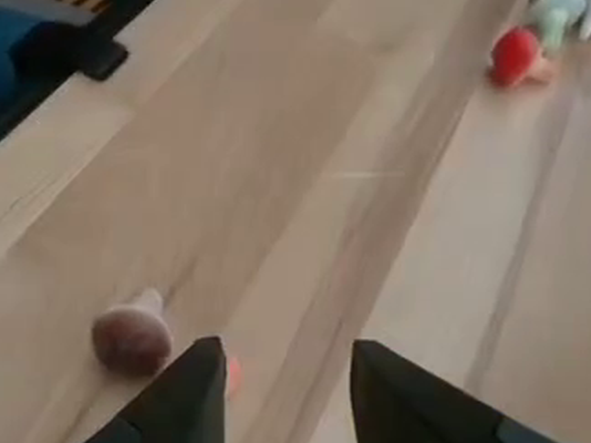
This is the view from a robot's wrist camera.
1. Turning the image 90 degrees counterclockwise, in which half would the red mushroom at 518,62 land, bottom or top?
Top
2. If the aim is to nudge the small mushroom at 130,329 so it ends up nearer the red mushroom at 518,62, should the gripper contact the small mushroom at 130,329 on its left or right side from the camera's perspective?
Left
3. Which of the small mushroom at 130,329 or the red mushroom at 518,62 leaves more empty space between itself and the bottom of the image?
The red mushroom
